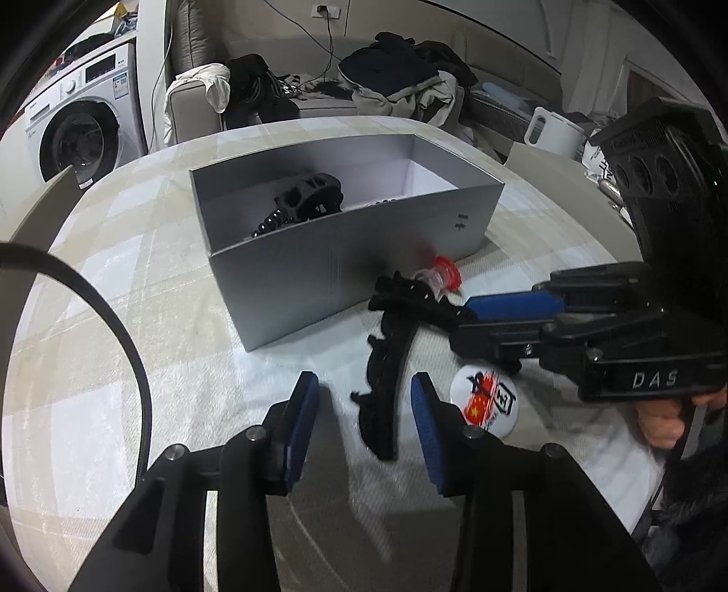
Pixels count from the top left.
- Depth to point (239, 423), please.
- 11.3 cm
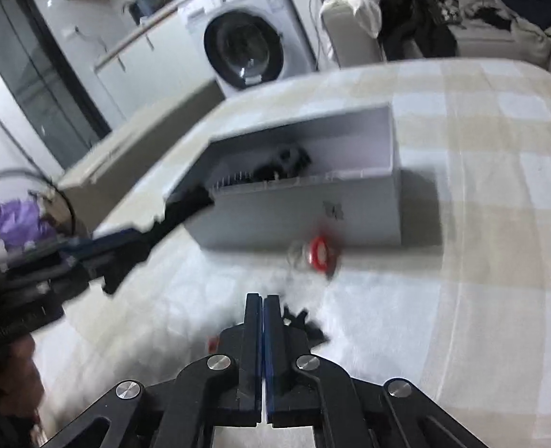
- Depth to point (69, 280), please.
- 12.6 cm
